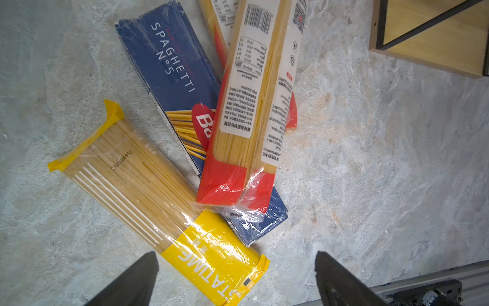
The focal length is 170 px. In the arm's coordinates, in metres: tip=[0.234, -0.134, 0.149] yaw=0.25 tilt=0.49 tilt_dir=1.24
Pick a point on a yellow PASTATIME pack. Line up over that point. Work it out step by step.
Yellow PASTATIME pack: at (221, 266)
Going straight down, the gripper lands at: (214, 204)
Offset right in the picture ≈ 0.011 m
Offset up in the picture ≈ -0.082 m
Picture right, in the arm's axes = (cos(yaw), sin(yaw)) = (cos(0.25), sin(0.25)) = (0.969, 0.247)
Picture up, in the arm's axes = (-sin(yaw), cos(yaw)) = (-0.247, 0.969)
Move = offset right × picture right + offset up × picture up = 0.011 × (0.969, 0.247) + (-0.082) × (-0.247, 0.969) = (0.031, -0.077) m
Goal = tip + move = (0.234, -0.134) + (0.031, -0.077) = (0.265, -0.211) m
Distance to move = √(0.031² + (-0.077)²) = 0.083 m
Lined up already (within 0.02 m)? 0.083 ≥ 0.02, so no
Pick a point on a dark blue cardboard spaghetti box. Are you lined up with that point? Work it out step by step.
Dark blue cardboard spaghetti box: at (158, 38)
Going straight down, the gripper lands at: (214, 204)
Offset right in the picture ≈ -0.052 m
Offset up in the picture ≈ 0.160 m
Picture right, in the arm's axes = (cos(yaw), sin(yaw)) = (cos(0.25), sin(0.25)) = (0.969, 0.247)
Picture up, in the arm's axes = (-sin(yaw), cos(yaw)) = (-0.247, 0.969)
Move = offset right × picture right + offset up × picture up = -0.052 × (0.969, 0.247) + 0.160 × (-0.247, 0.969) = (-0.090, 0.142) m
Goal = tip + move = (0.234, -0.134) + (-0.090, 0.142) = (0.144, 0.008) m
Distance to move = √((-0.090)² + 0.142²) = 0.168 m
Lined up (within 0.02 m)? 0.168 ≥ 0.02, so no
